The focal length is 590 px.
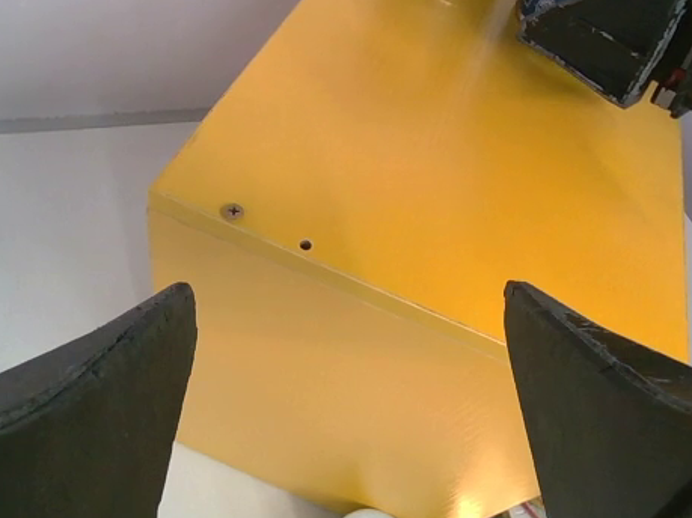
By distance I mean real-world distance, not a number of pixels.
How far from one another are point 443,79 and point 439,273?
0.129 m

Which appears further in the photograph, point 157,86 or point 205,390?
point 157,86

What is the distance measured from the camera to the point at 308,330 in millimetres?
279

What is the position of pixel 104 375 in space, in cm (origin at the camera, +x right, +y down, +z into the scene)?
(-3.9, 1.9, 9.7)

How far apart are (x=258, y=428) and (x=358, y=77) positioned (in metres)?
0.247

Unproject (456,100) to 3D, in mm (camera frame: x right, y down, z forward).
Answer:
(59, -86, 311)

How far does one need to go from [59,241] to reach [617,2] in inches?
21.34

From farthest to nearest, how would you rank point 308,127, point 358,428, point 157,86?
point 157,86 > point 358,428 > point 308,127

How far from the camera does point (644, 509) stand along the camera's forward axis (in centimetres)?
7.9

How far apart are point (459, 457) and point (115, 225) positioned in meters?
0.445

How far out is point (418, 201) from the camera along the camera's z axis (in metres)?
0.265

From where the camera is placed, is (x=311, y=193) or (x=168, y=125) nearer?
(x=311, y=193)

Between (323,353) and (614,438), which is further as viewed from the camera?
(323,353)

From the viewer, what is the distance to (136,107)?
0.718 m

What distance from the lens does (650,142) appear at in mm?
330

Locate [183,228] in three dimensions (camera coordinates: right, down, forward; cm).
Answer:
(-6.9, -1.3, 24.9)

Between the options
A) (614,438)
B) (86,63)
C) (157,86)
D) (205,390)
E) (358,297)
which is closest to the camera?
(614,438)

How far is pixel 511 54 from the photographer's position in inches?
13.65

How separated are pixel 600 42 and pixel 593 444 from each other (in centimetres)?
24.5

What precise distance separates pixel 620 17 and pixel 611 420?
0.805 ft

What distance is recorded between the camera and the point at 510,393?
26.3 cm

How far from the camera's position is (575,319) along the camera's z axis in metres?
0.114

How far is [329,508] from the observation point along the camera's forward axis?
1.653 feet
